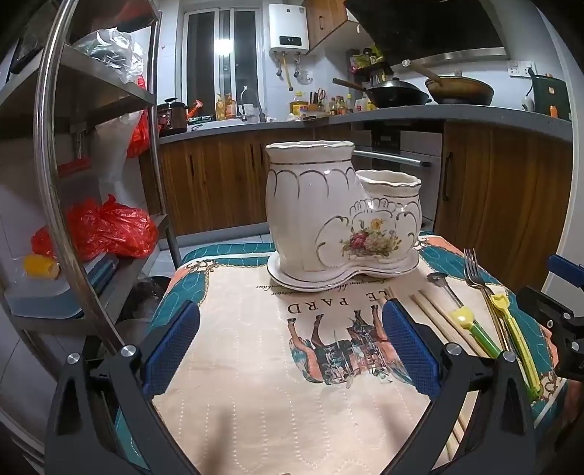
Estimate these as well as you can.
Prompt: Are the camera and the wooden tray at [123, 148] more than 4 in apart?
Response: not in frame

Prompt: What is the Euclidean distance between the printed cloth at [255, 386] and the surface at [438, 88]? Use inches.
Response: about 40.4 in

